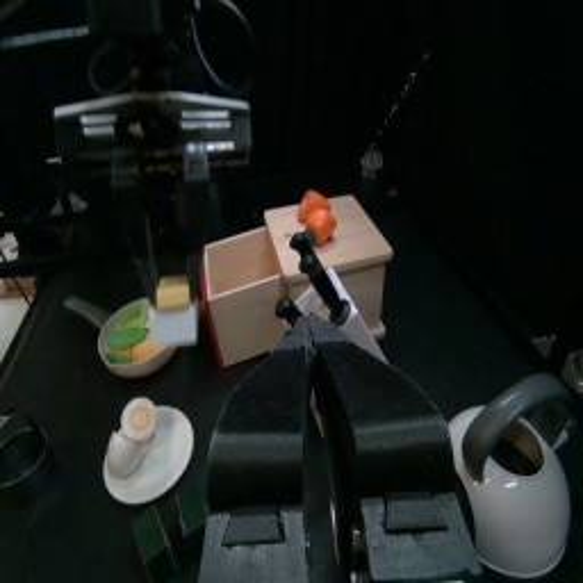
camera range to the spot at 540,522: 32.3 centimeters.
